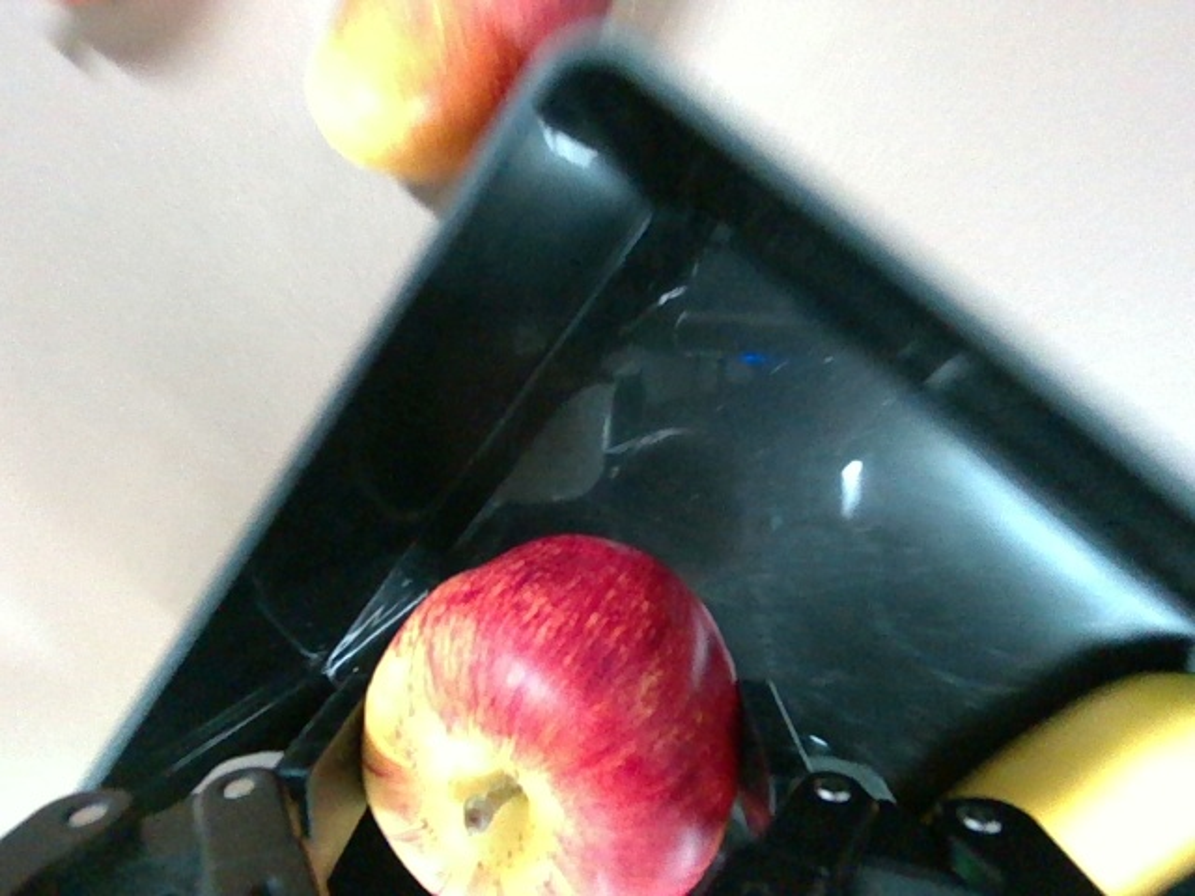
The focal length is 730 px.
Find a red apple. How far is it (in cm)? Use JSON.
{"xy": [549, 717], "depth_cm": 11.4}
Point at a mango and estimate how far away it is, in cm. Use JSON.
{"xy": [439, 77], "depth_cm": 18.2}
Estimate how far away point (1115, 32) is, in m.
0.18
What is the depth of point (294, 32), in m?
0.24
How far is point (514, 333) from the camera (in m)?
0.20
